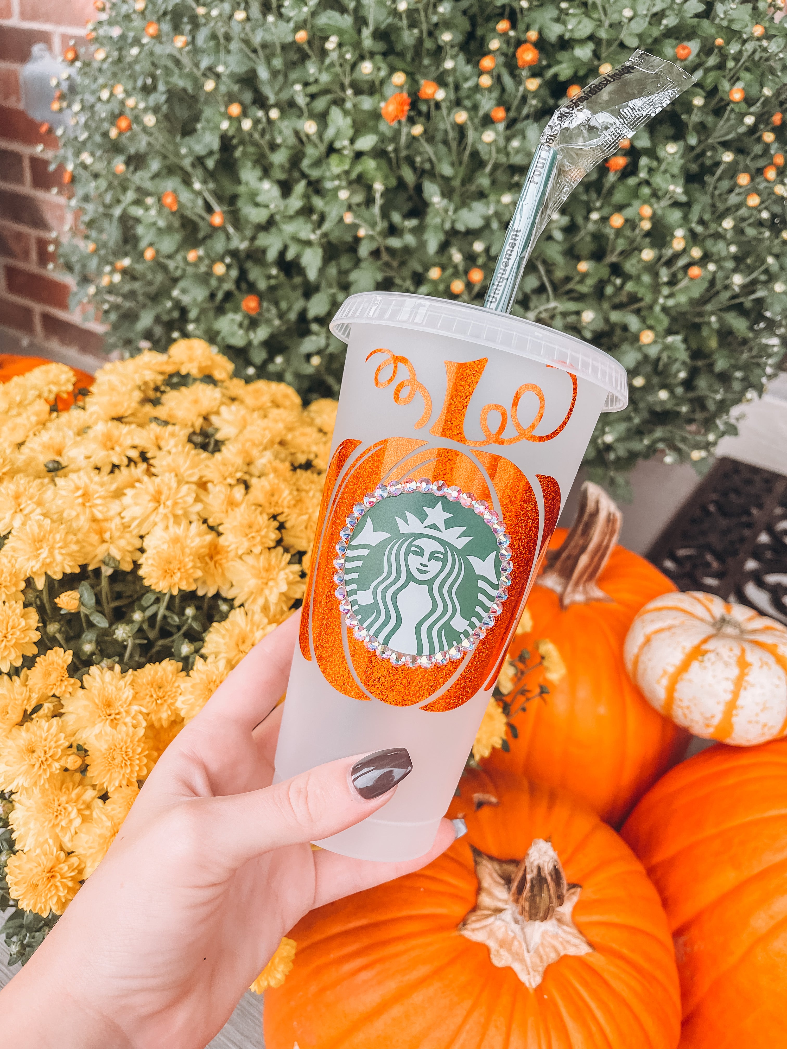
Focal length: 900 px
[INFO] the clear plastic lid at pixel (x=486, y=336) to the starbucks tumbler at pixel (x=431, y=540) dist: 6.9 centimeters
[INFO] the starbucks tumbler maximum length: 19.5 centimeters
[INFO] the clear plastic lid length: 9.4 centimeters
